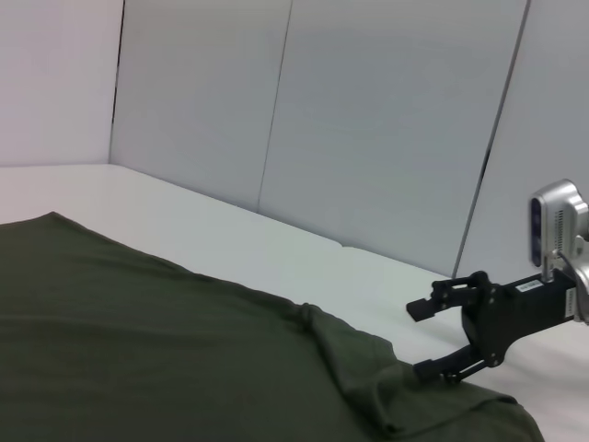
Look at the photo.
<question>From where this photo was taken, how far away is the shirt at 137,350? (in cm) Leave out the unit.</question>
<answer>49.6</answer>
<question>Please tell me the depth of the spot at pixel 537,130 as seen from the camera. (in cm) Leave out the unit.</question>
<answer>78.8</answer>
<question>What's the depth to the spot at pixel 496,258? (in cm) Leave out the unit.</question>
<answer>84.1</answer>
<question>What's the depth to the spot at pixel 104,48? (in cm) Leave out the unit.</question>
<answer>110.7</answer>
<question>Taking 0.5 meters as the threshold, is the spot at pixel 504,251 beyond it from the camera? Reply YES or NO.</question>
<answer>YES</answer>
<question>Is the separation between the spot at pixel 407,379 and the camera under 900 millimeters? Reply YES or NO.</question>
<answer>YES</answer>
